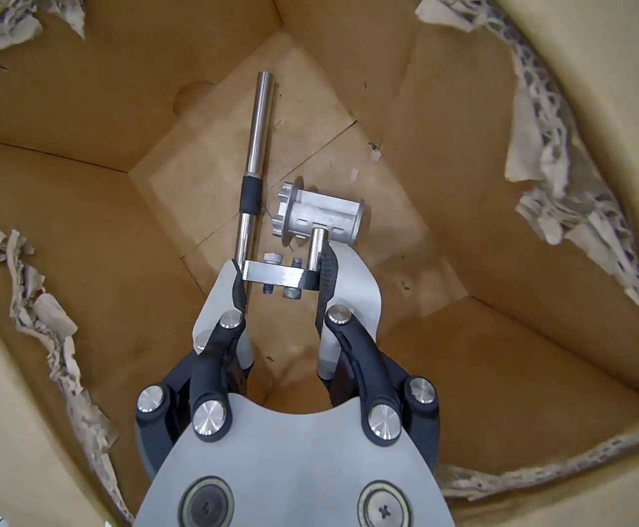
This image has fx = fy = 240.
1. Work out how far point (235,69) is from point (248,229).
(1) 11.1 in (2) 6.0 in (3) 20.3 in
(2) 6.0 in
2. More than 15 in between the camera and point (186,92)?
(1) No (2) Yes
(1) No
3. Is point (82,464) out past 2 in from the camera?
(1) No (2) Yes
(2) Yes
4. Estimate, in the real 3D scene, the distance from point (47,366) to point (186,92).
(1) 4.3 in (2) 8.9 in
(2) 8.9 in
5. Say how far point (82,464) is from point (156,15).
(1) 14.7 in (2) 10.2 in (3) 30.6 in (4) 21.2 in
(2) 10.2 in
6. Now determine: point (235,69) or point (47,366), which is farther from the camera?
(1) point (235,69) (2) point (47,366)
(1) point (235,69)
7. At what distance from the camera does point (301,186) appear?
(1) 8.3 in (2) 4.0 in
(1) 8.3 in
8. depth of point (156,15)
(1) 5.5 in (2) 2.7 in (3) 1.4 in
(1) 5.5 in
